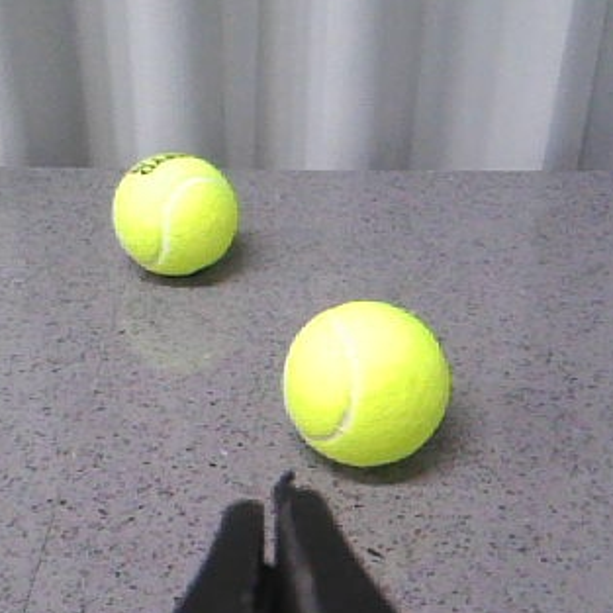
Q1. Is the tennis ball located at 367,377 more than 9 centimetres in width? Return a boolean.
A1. false

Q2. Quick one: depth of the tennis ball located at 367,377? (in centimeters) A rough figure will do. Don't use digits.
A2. thirty-six centimetres

